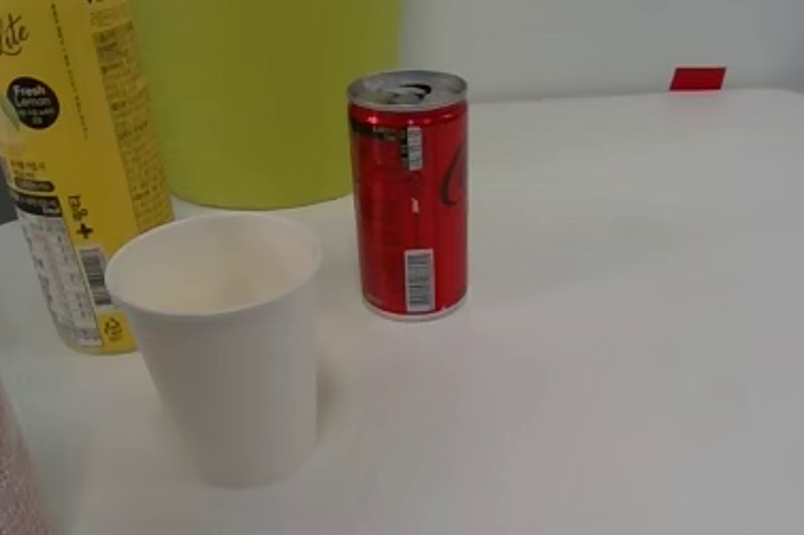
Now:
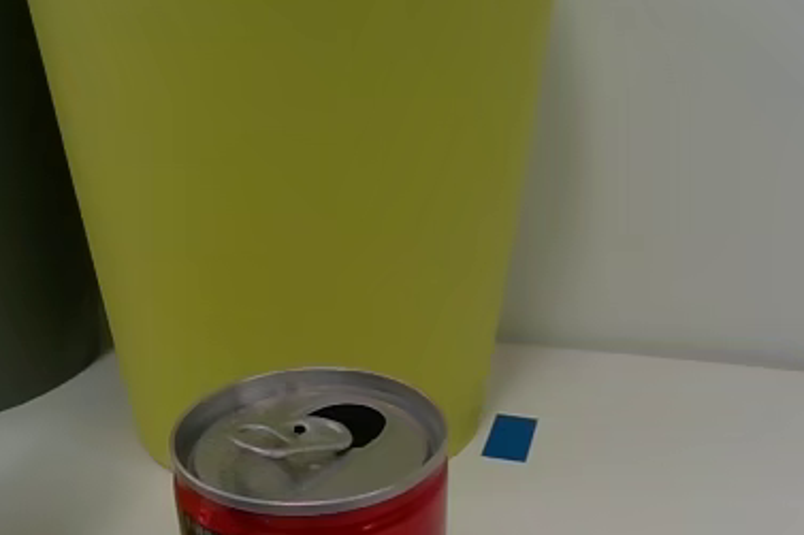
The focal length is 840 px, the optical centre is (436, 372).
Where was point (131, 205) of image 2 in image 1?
[184, 20]
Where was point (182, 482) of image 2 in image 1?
[370, 111]
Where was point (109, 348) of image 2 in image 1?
hidden
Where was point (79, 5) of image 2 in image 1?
out of view
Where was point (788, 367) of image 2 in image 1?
[560, 96]
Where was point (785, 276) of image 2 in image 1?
[551, 33]
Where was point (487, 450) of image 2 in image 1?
hidden
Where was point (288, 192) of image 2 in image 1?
out of view
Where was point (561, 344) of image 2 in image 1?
hidden
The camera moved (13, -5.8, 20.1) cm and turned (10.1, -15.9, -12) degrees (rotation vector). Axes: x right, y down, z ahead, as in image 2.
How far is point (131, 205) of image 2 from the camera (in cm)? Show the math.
Same point in image 1: (184, 20)
Lens distortion: small
With the camera's turn undone = (184, 20) rotated by (-10.1, 15.9, 12) degrees = (487, 175)
Parallax in x = 487 - 131 = 356 px
Pixels from centre = 487 - 436 = 51 px
Depth = (focal length * move right - pixels from centre * move ahead) / parallax = (840 * 13 - 51 * 20.1) / 356 = (10920 - 1025.1) / 356 = 9894.9 / 356 = 27.8 cm
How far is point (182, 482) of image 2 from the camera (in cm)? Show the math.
Same point in image 1: (370, 111)
Lens distortion: small
With the camera's turn undone = (370, 111) rotated by (-10.1, 15.9, 12) degrees = (643, 279)
Parallax in x = 643 - 182 = 461 px
Pixels from centre = 643 - 436 = 207 px
Depth = (focal length * move right - pixels from centre * move ahead) / parallax = (840 * 13 - 207 * 20.1) / 461 = (10920 - 4160.7) / 461 = 6759.3 / 461 = 14.7 cm
